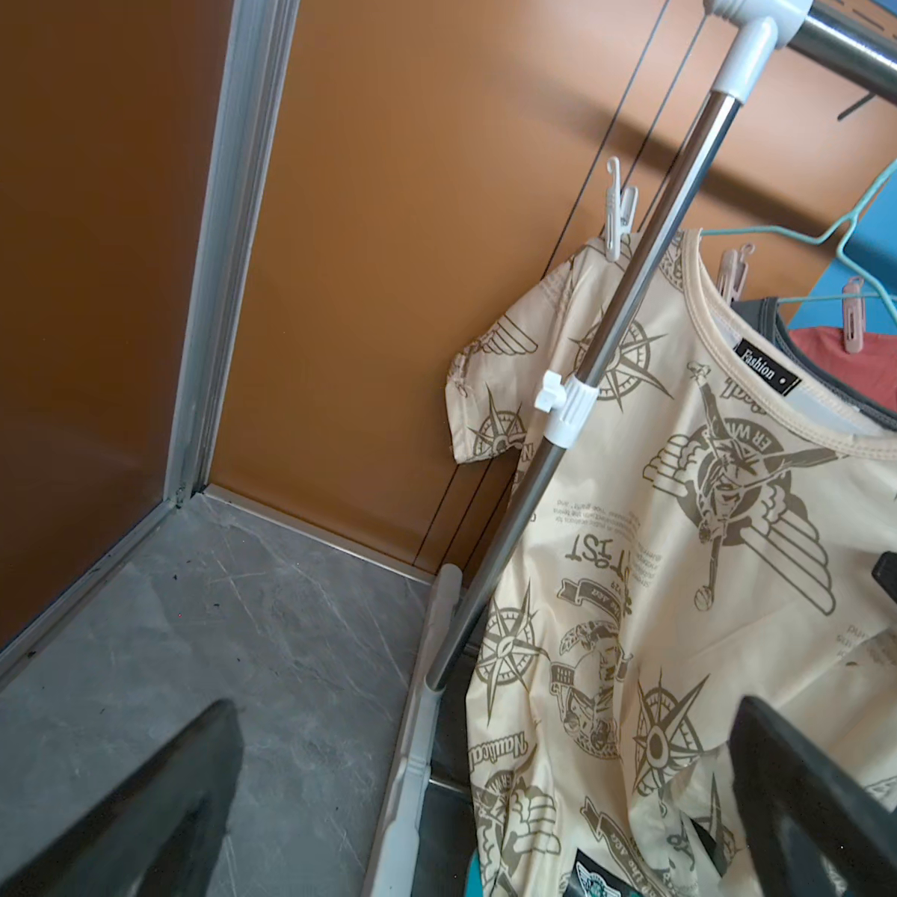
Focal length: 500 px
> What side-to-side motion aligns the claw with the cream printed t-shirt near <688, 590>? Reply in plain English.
The lateral offset of the cream printed t-shirt near <688, 590> from the gripper fingertips is 0.164 meters right.
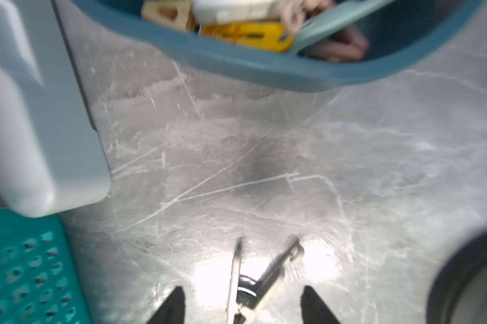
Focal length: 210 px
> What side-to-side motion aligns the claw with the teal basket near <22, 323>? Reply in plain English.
The lateral offset of the teal basket near <22, 323> from the gripper fingertips is 0.118 meters left.
